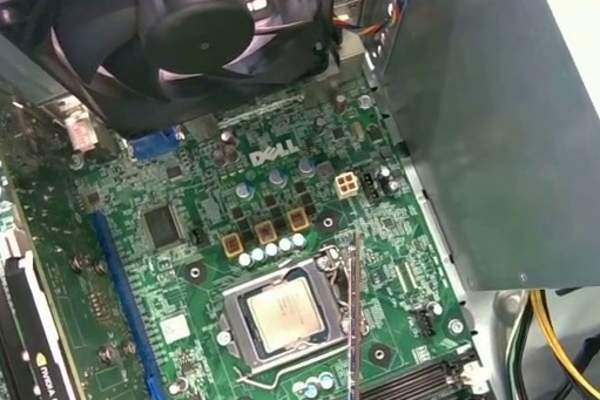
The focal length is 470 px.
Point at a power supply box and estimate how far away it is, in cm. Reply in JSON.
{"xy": [540, 122], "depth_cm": 13.7}
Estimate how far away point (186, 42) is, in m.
0.15
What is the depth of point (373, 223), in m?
0.25
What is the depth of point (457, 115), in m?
0.19
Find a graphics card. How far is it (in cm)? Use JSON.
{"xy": [35, 347], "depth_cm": 17.0}
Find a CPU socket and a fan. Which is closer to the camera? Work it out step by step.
CPU socket: at (288, 317), depth ~ 23.8 cm
Fan: at (211, 28), depth ~ 15.0 cm
Depths: 15.0 < 23.8
Closer: fan
